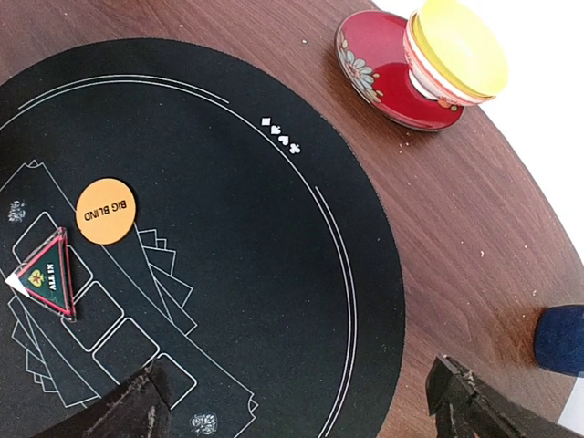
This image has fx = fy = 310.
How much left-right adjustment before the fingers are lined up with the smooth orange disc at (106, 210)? Left: 14.1 centimetres
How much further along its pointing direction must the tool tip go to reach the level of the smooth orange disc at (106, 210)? 11.9 centimetres
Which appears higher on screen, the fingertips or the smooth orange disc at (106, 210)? The smooth orange disc at (106, 210)
